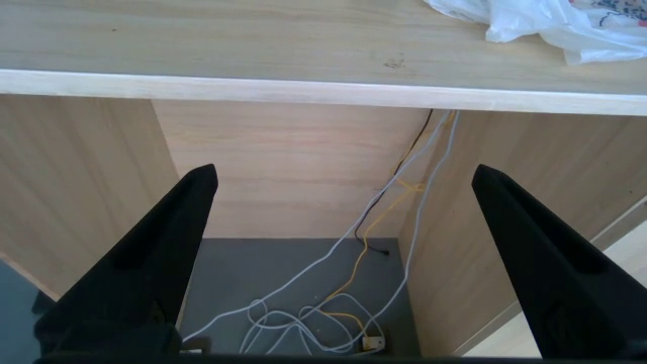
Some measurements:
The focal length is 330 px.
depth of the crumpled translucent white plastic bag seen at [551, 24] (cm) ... 27.4
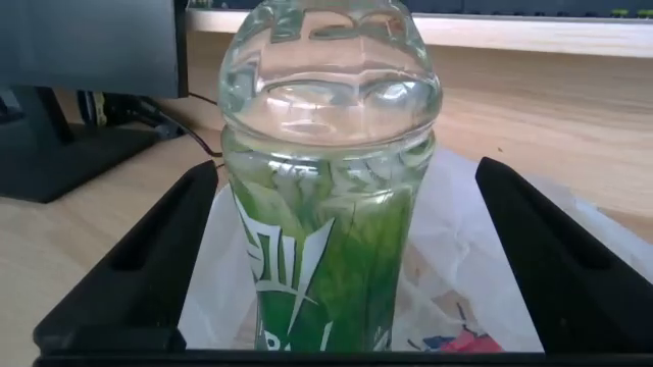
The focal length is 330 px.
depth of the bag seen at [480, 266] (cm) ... 23.0
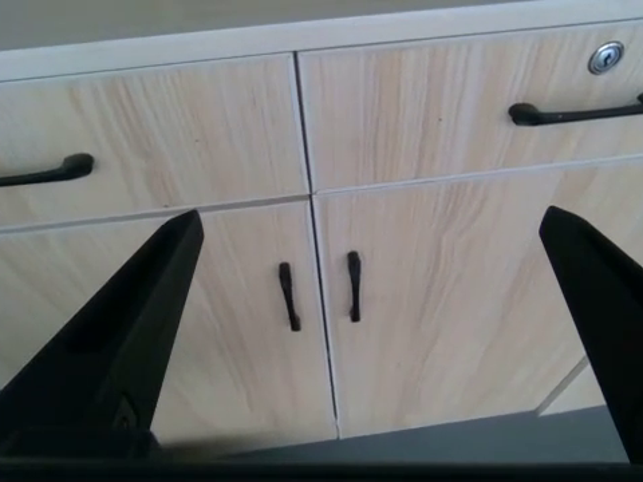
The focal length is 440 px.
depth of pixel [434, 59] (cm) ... 31.6
